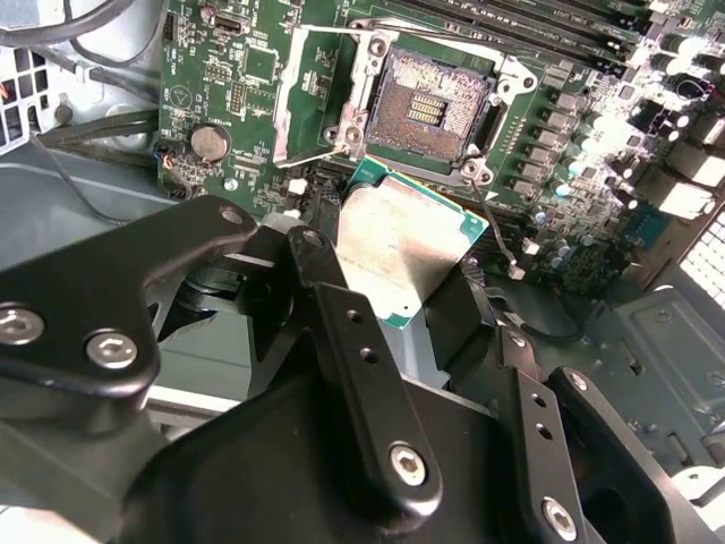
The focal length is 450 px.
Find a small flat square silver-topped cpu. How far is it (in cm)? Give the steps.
Position in the image: (397, 243)
Edges: (338, 216), (444, 276)
Size in the image = √((444 - 338)² + (276 - 216)²) = 122 px
True size ≈ 4.0 cm
Distance from the camera = focal length · true size / size in the image = 450 · 4.0 / 122 = 14.8 cm
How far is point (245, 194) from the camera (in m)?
0.276
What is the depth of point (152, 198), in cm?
26.8
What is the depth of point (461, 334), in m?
0.126
